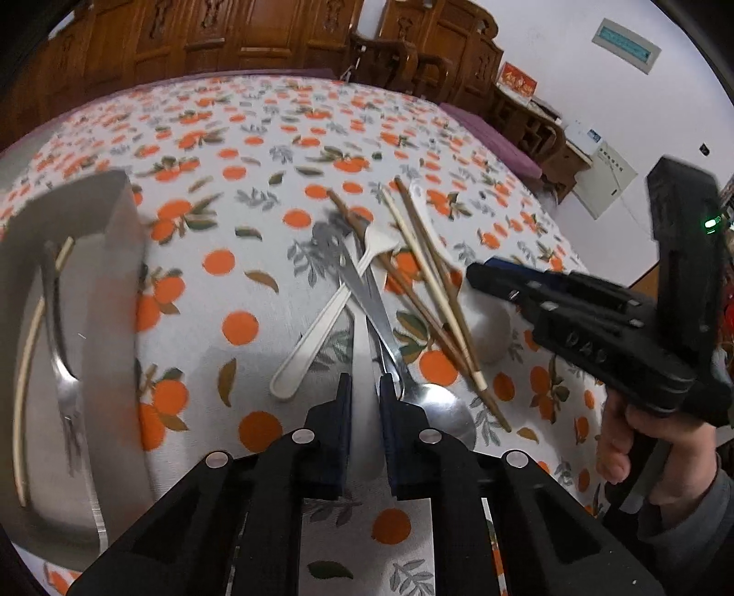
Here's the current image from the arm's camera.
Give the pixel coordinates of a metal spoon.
<436, 408>
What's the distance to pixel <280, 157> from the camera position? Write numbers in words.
Nine inches.
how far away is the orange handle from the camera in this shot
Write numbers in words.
No orange handle in this image.
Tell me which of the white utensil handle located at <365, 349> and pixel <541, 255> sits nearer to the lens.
The white utensil handle located at <365, 349>.
